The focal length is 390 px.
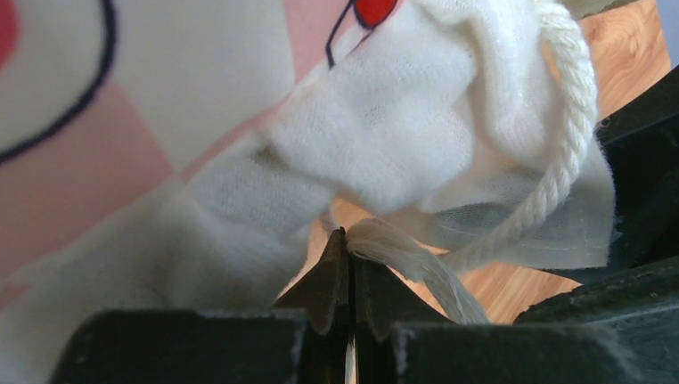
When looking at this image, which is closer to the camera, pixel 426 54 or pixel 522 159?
pixel 426 54

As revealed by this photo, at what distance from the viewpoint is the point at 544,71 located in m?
0.08

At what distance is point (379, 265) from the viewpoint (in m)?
0.10

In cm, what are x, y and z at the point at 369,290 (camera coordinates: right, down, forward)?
(0.7, 2.3, 8.9)

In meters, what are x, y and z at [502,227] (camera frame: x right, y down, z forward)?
(0.041, 0.009, 0.095)

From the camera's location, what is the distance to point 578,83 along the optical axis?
3.16 inches

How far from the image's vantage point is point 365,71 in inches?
2.29

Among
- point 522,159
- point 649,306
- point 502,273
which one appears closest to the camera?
point 649,306

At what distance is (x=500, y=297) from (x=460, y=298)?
0.628 ft

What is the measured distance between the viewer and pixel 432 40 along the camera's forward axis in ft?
0.22

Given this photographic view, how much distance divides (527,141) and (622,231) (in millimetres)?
51

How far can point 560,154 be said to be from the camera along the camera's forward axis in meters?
0.09

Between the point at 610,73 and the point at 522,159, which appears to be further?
the point at 610,73

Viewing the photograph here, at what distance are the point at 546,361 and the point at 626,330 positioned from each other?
0.04 metres

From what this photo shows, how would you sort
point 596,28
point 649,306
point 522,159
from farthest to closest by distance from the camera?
point 596,28, point 522,159, point 649,306

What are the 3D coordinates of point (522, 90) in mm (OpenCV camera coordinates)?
(39, -22, 80)

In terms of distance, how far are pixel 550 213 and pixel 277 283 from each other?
68mm

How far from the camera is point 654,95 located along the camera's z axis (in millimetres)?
101

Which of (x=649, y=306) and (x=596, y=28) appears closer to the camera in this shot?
(x=649, y=306)

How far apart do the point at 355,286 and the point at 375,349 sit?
2.00 inches

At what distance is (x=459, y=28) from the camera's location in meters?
0.07

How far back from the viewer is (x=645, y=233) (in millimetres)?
109

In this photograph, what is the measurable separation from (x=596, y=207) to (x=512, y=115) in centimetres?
4.2
